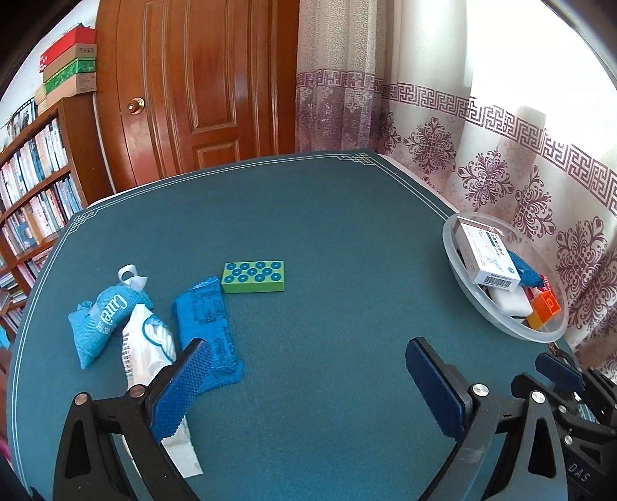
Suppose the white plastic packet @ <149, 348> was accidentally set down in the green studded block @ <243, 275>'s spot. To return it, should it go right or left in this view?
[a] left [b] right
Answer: [a] left
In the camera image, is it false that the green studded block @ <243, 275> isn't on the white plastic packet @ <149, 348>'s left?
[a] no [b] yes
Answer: [a] no
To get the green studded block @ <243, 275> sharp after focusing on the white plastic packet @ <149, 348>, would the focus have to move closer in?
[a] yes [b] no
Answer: [b] no
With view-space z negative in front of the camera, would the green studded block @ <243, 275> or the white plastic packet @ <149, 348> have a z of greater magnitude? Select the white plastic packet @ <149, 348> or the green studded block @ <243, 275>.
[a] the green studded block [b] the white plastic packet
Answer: [a] the green studded block
